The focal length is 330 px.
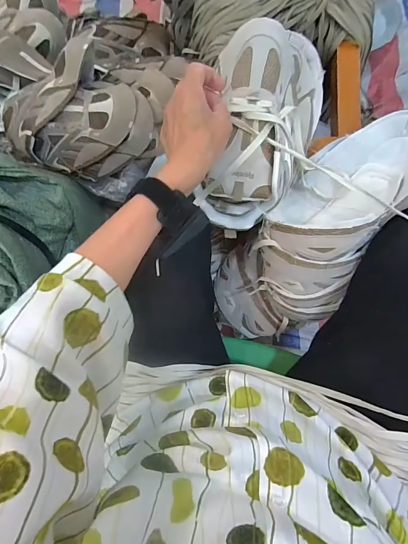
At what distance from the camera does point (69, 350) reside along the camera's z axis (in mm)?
248

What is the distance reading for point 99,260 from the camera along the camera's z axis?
263 millimetres

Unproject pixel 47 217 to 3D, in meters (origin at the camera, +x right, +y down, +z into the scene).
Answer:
(-0.249, -0.087, 0.520)

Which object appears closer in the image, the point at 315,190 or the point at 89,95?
the point at 315,190

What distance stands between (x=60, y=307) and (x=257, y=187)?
263 millimetres

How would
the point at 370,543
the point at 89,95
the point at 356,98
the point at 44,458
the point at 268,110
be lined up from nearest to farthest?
the point at 44,458 < the point at 370,543 < the point at 268,110 < the point at 356,98 < the point at 89,95

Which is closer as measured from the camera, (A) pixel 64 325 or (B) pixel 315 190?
(A) pixel 64 325

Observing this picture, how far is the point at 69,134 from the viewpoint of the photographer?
1.899 ft

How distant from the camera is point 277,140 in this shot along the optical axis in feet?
1.243

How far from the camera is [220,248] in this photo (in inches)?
22.96

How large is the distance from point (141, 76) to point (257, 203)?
1.131 ft

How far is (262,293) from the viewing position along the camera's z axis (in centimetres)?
49.2

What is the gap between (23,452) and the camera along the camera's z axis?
0.176 m

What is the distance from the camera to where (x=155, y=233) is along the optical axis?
300mm

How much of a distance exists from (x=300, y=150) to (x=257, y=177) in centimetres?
7.5

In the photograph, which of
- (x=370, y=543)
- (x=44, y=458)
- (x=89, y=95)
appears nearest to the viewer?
(x=44, y=458)

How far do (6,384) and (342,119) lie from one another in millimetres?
518

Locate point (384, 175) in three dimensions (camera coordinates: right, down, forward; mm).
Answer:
(232, -124, 417)

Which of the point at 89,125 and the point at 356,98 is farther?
the point at 89,125

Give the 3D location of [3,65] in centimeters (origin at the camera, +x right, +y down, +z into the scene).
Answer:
(-34.1, -35.1, 55.3)

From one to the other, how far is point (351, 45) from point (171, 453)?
0.590m

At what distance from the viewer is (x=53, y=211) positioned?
52.6cm

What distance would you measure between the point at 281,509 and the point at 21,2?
884mm
